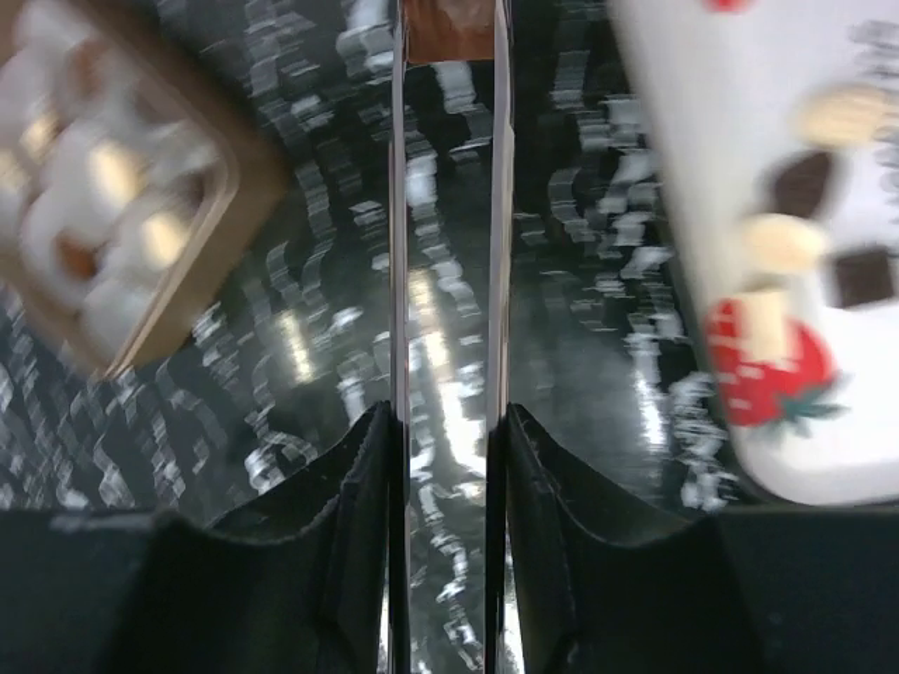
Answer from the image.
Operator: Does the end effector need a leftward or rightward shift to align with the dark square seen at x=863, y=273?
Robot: right
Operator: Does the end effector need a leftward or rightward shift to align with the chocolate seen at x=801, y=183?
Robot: right
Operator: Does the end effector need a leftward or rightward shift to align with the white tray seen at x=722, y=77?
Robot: right
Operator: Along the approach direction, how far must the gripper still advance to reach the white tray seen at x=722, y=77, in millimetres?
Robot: 182mm
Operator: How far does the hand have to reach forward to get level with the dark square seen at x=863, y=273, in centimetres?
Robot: 11.4cm
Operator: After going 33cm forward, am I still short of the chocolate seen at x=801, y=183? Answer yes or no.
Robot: no
